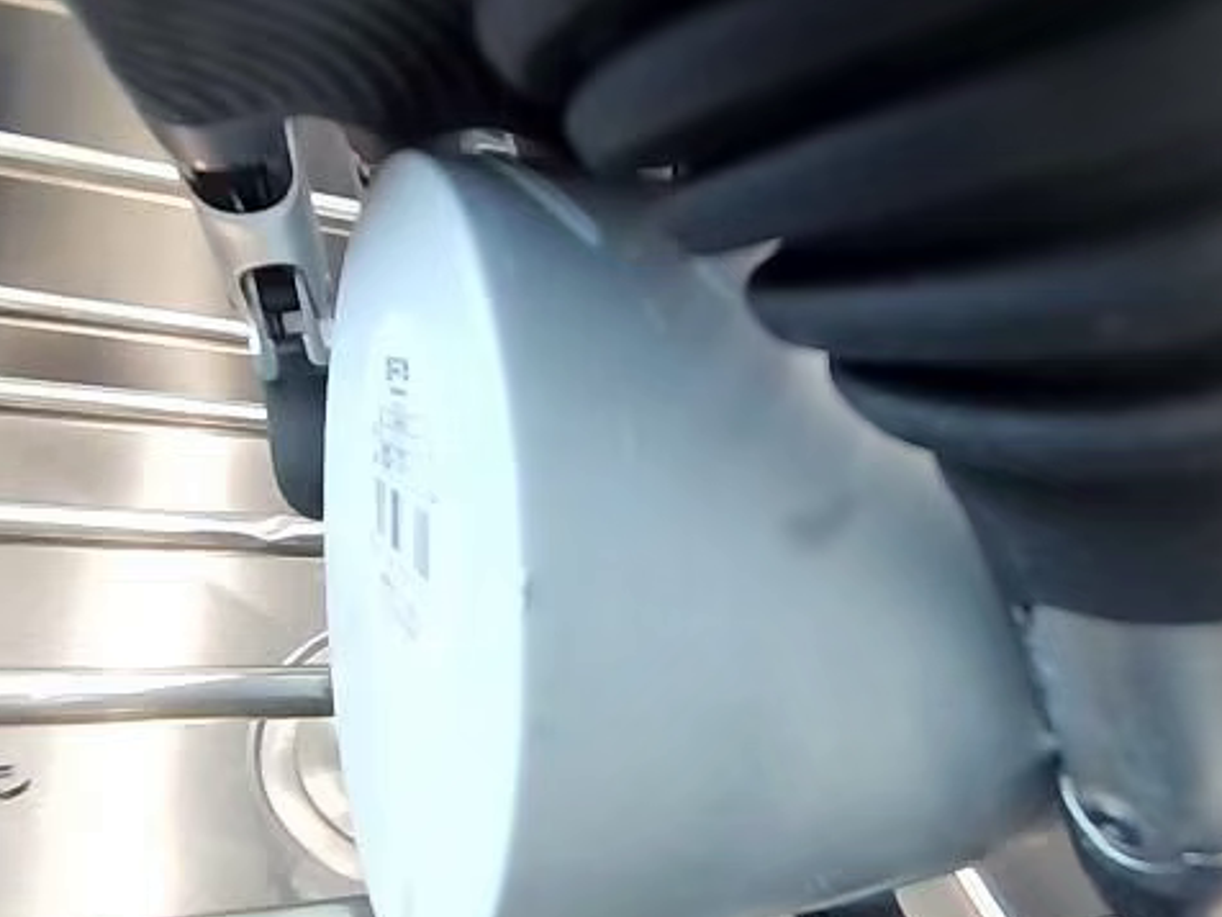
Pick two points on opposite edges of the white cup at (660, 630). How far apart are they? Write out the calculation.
Actual size ≈ 7.2 cm
Opposite edges: (553, 190), (731, 916)
Size in the image = √((731 - 553)² + (916 - 190)²) = 748 px
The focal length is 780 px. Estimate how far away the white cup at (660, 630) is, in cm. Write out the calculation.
Distance = focal length · actual size / size in the image = 780 · 7.2 / 748 = 7.5 cm
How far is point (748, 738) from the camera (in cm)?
7.1
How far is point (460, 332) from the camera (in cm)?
7.3
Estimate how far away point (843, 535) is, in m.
0.075
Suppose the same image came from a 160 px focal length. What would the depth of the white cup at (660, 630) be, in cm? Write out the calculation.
Distance = focal length · actual size / size in the image = 160 · 7.2 / 748 = 1.5 cm
